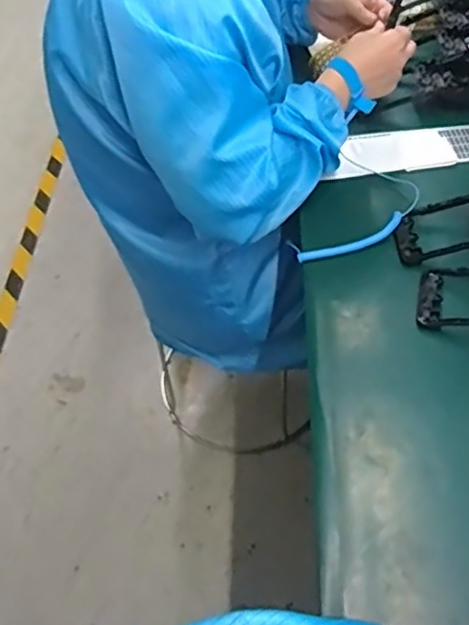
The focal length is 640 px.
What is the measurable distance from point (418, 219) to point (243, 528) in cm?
76.7

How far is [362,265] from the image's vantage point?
0.662 metres

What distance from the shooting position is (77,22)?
2.041 feet

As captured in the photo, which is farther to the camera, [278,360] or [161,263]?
[278,360]

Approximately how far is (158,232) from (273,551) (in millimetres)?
672

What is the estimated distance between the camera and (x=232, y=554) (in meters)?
1.214

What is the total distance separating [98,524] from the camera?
4.138ft

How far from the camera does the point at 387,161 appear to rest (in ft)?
2.501

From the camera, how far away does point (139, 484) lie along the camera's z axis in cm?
129.1

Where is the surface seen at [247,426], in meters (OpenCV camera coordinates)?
(0.031, 0.233, 1.344)

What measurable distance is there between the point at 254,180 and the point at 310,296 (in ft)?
0.441

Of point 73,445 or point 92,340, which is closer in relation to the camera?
point 73,445

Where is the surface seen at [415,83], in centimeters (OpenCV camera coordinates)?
(24.7, -31.4, 82.6)

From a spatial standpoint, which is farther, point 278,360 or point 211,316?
point 278,360

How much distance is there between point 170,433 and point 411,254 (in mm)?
825

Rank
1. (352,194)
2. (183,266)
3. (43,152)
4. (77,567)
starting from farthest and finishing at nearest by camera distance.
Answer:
(43,152) > (77,567) > (183,266) > (352,194)

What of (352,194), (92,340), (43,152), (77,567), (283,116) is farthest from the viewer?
(43,152)

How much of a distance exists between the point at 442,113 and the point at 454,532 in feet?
1.813

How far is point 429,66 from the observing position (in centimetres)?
82.0

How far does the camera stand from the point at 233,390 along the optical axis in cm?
138.6

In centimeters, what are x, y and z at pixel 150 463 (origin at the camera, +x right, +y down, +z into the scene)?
(-16.3, 29.7, 131.7)

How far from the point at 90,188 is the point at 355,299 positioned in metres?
0.366

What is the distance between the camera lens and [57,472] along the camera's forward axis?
4.324 ft
